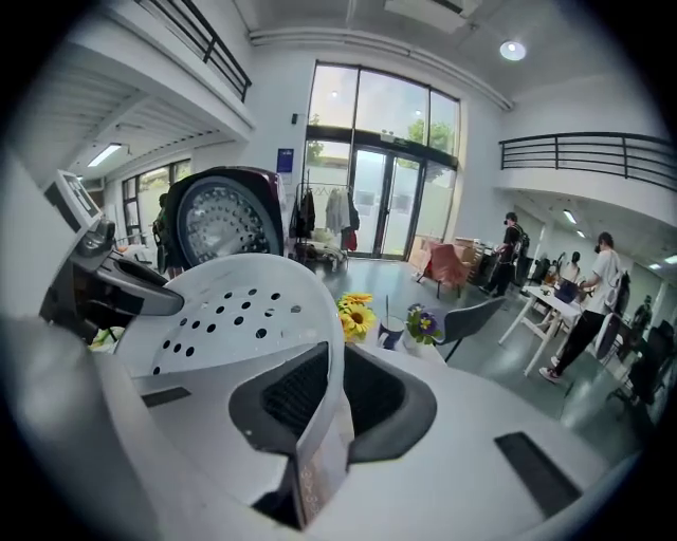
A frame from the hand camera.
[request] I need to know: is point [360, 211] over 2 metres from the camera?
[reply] Yes.
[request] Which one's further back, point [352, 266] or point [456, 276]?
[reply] Point [352, 266].
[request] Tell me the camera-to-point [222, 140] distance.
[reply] 2.14 metres.
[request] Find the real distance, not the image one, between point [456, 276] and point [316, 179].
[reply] 3.04 metres.
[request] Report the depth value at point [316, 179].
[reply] 2.91 metres.
